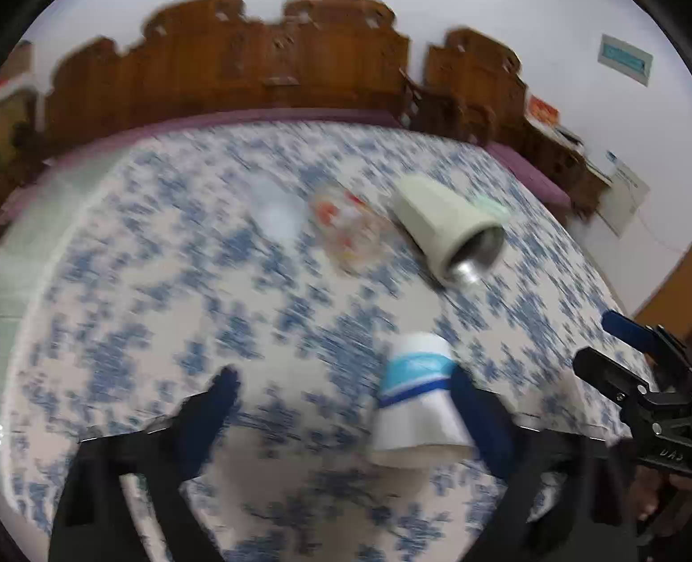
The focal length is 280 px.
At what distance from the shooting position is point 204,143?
477 mm

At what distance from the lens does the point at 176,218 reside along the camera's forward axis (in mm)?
308

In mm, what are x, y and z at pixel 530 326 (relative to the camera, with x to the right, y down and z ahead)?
(221, 53, 272)

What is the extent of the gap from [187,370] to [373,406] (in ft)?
0.502

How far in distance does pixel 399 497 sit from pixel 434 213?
25.9cm

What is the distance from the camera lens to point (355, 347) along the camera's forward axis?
0.750ft

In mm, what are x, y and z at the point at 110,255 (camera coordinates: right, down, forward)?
(-296, -36, 250)

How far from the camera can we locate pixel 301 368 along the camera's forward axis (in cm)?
20.9

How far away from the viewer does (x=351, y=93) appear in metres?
1.070

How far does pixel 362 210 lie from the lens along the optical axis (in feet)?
0.851

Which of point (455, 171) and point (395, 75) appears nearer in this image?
point (455, 171)

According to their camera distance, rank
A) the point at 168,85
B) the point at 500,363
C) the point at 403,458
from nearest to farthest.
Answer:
the point at 403,458
the point at 500,363
the point at 168,85

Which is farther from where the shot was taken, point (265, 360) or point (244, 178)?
point (244, 178)

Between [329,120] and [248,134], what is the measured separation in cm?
58.8

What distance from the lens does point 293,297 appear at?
0.831ft

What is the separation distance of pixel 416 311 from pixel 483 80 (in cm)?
156.2

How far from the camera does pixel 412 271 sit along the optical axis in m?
0.301

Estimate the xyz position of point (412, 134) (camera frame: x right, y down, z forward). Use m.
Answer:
(0.183, -0.404, 0.661)

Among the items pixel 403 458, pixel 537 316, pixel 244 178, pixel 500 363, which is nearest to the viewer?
pixel 403 458

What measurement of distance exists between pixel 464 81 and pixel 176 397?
1.661 meters

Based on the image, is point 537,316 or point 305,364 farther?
point 537,316

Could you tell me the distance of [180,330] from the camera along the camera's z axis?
21.1cm

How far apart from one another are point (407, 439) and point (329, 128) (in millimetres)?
647
